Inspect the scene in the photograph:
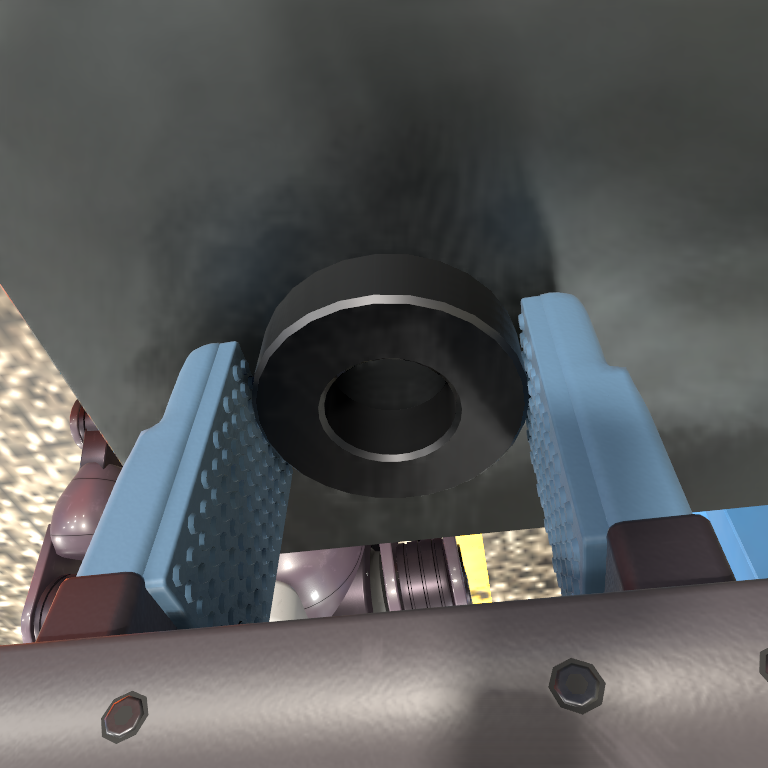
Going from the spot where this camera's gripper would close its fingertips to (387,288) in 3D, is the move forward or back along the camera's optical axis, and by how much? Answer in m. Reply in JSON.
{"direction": "back", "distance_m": 0.024}

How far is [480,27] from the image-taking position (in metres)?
0.093

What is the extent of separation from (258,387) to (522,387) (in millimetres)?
48

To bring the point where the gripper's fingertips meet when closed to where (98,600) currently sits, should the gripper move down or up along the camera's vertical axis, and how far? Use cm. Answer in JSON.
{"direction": "down", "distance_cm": 2.5}

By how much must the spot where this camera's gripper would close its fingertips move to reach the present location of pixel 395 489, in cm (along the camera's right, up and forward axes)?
(0.1, -2.0, 0.5)

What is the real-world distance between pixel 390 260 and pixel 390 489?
49mm

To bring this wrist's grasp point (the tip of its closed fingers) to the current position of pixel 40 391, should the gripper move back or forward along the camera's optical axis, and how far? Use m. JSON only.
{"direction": "forward", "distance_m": 1.083}

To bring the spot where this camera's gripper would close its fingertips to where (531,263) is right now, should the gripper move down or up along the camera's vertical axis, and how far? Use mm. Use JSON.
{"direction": "up", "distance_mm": 24}

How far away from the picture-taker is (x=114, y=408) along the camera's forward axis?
14.4cm

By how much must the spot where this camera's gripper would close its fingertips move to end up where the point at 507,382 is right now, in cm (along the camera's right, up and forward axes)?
(2.0, 0.2, -1.5)

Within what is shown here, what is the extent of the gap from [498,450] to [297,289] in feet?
0.164

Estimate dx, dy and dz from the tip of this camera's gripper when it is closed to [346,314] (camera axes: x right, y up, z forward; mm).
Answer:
(-8, 13, -24)

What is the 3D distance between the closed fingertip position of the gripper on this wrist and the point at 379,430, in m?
0.010

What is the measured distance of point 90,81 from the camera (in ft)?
0.323

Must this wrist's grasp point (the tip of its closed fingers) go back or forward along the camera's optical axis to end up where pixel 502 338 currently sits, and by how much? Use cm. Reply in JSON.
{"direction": "back", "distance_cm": 2.0}

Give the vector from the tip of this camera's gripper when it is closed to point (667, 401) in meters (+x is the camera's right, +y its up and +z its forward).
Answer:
(0.059, -0.002, 0.008)

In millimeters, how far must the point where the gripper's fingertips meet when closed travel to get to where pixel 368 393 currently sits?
10

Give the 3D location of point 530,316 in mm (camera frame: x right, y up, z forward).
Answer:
(25, 11, 110)

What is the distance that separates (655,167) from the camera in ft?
0.347

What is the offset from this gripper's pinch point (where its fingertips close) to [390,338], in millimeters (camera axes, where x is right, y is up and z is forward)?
(-1, 10, -21)
